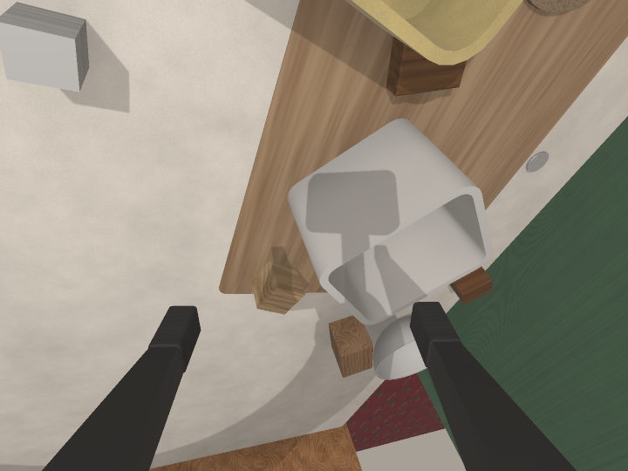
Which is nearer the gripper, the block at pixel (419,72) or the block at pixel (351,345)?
The block at pixel (419,72).
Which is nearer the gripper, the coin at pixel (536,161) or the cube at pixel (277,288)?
The cube.
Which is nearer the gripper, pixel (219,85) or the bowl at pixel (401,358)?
Pixel (219,85).
